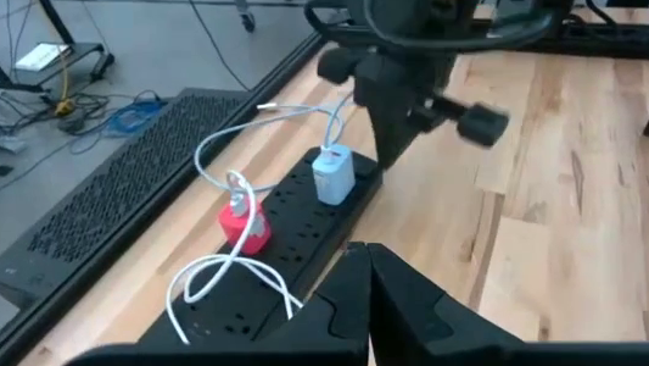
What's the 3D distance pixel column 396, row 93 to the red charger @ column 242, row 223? 17.4 cm.
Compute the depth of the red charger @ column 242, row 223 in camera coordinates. 35.4 cm.
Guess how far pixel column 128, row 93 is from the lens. 235.1 cm.
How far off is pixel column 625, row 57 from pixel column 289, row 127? 49.1 cm.
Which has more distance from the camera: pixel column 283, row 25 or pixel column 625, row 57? Pixel column 283, row 25.
